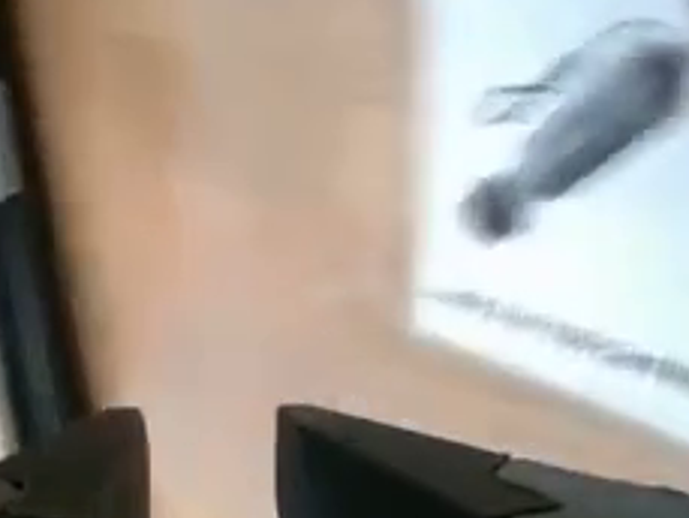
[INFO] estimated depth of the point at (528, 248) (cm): 24.7
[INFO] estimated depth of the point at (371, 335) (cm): 29.8
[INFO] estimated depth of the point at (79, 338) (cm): 44.6
